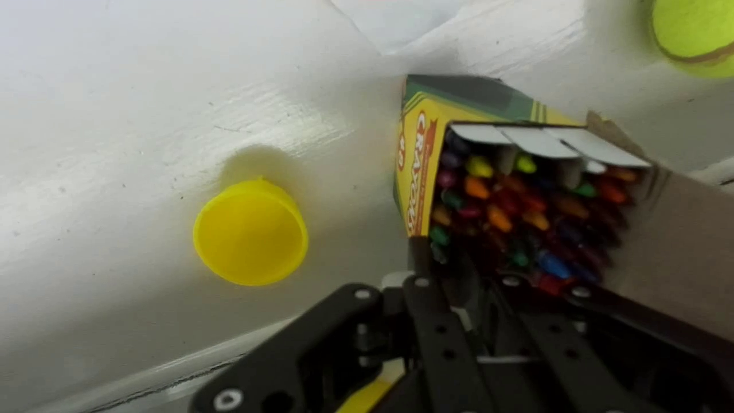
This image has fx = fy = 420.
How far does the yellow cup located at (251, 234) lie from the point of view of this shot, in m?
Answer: ~0.254 m.
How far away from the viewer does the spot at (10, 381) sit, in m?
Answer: ~0.299 m.
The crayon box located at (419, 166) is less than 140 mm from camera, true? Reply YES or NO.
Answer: NO.
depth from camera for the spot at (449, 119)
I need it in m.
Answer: ~0.156 m.
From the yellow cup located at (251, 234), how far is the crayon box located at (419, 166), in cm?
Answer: ~11.8 cm.
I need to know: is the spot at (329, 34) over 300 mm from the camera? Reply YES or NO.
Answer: NO.
